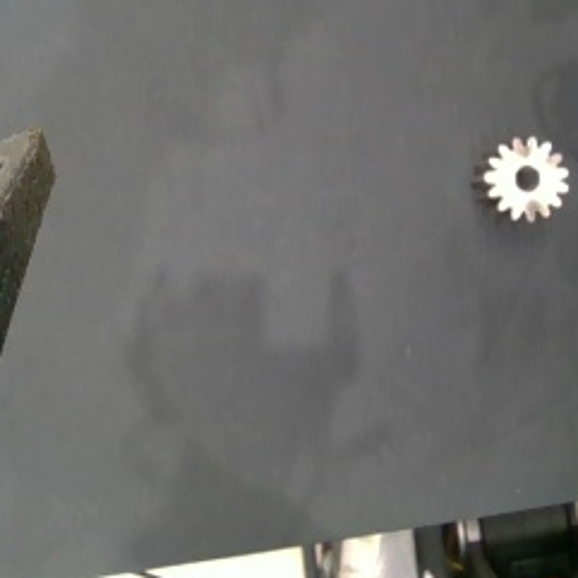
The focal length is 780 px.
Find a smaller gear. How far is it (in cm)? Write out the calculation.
Pixel: (526, 176)
Opposite edges: (483, 179), (564, 179)
Span in pixels = 564 - 483 = 81 px
Actual span: about 4.9 cm
Distance = focal length * actual span / span in pixels = 780 * 4.9 / 81 = 47.2 cm
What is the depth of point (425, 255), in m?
0.486
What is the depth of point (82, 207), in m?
0.470
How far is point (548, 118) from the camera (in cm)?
49.8
